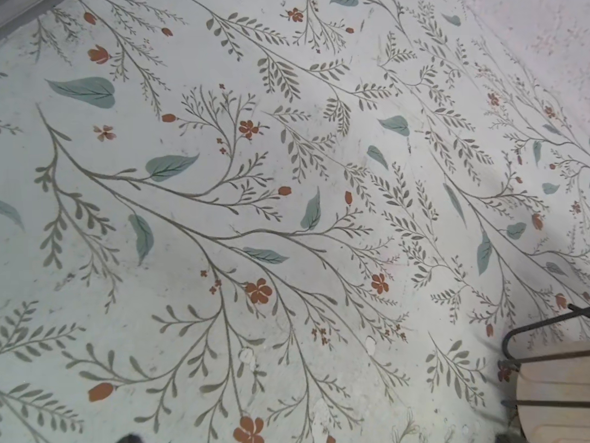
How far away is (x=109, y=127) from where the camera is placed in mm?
231

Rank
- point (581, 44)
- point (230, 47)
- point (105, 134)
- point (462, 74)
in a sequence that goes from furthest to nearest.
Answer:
point (581, 44), point (462, 74), point (230, 47), point (105, 134)

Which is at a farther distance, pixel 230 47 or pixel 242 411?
pixel 230 47

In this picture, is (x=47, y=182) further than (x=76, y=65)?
No

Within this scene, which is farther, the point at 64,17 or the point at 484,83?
the point at 484,83

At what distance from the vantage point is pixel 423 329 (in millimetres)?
262

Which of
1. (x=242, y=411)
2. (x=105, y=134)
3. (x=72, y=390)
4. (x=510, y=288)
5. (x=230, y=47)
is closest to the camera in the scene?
(x=72, y=390)

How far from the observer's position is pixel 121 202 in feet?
0.72

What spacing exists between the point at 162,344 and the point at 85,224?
0.07m

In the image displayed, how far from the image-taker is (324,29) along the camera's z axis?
32.1cm

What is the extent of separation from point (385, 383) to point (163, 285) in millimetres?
154

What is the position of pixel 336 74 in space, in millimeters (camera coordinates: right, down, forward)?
(35, -113, 310)

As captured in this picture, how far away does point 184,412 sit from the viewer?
195 mm

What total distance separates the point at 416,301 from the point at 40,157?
0.821ft

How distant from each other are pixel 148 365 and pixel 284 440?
8.6 centimetres

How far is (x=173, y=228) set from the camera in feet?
0.74

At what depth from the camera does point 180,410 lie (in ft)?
0.64

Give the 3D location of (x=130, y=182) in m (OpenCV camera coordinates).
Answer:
(-0.095, -0.020, 0.225)

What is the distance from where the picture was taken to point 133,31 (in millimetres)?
258

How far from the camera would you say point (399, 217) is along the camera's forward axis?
0.29 m

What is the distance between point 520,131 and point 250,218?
31.8cm

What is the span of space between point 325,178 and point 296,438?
6.43 inches

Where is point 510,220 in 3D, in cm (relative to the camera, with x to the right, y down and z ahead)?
(20.5, -0.1, 33.3)
